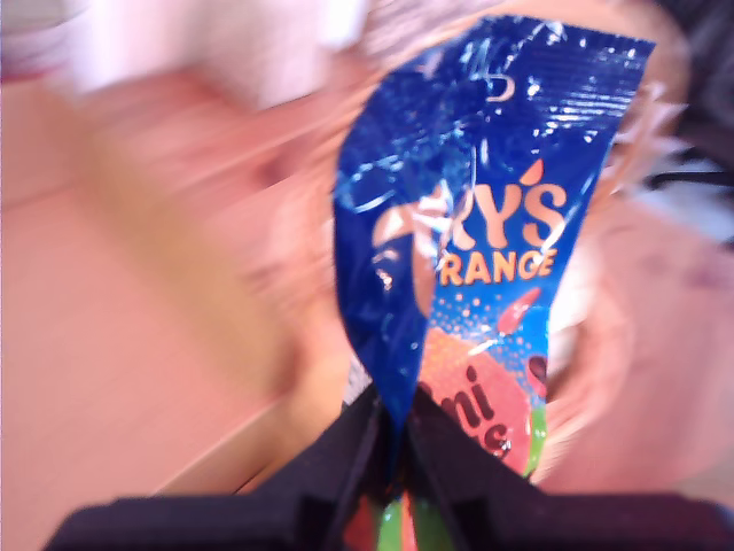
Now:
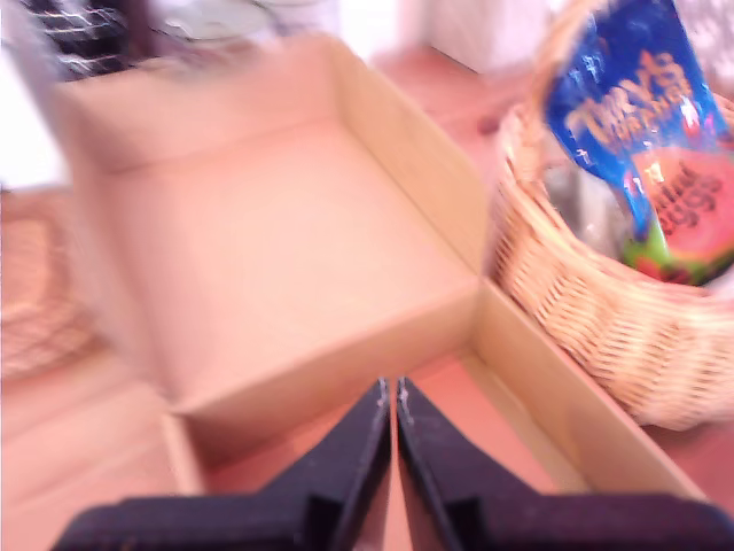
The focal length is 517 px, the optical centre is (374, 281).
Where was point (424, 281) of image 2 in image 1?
[200, 421]
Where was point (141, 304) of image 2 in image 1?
out of view
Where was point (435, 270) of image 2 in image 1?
[212, 401]
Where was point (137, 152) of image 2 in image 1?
out of view
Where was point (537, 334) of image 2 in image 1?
hidden
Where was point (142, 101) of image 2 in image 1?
out of view
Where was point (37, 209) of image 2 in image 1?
out of view
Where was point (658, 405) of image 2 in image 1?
hidden
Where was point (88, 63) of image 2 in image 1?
out of view
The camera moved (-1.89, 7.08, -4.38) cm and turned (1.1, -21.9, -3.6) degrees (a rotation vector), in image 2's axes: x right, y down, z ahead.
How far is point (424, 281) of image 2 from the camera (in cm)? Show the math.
Match in image 1: (200, 421)
Lens distortion: small
With the camera's turn undone = (200, 421) rotated by (-1.1, 21.9, 3.6) degrees = (395, 419)
Shift in y = 419 - 281 = 138 px
Pixels from centre = 419 - 281 = 138 px
Depth = (focal length · move down - pixels from centre · move ahead) / shift = (517 · 7.08 - 138 · (-4.38)) / 138 = (3660.36 - (-604.44)) / 138 = 4264.8 / 138 = 30.9 cm
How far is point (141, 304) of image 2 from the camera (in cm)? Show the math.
Match in image 1: out of view, so can't triangulate
Estimated depth ≈ 30.2 cm
